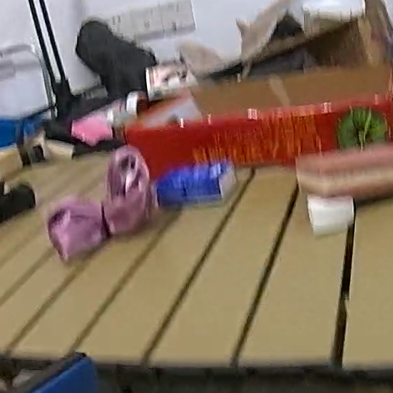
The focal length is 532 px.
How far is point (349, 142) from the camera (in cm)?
58.4
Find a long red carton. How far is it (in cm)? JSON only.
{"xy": [263, 140], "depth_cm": 60.6}
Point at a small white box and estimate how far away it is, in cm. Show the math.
Location: (330, 212)
Edge pixels: (308, 215), (354, 215)
Apparent span = 354 − 308 = 46 px
Actual span ≈ 4.1 cm
Depth = focal length × actual span / apparent span = 532 × 4.1 / 46 = 47.4 cm
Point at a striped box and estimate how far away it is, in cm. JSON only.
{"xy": [358, 173], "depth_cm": 46.0}
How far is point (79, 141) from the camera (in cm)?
101.7
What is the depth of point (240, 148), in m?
0.62
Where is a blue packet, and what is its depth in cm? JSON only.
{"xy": [196, 183], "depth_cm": 54.9}
